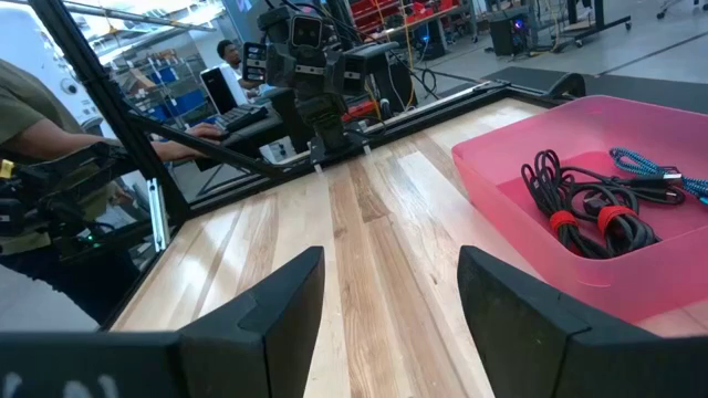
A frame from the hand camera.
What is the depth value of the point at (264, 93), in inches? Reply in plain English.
From the viewpoint of this photo, the point at (264, 93) is 41.5 inches away.

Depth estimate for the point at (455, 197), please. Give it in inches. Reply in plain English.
Seen from the camera, the point at (455, 197) lies at a depth of 19.0 inches.

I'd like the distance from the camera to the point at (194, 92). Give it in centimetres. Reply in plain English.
Measured from the camera, the point at (194, 92) is 454.3 centimetres away.

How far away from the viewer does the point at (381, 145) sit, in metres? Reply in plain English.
The camera is separated from the point at (381, 145) by 0.776 metres.

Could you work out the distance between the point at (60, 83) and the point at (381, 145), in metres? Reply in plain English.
The 3D distance between the point at (60, 83) and the point at (381, 145) comes to 4.221 metres.

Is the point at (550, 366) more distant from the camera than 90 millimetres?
No

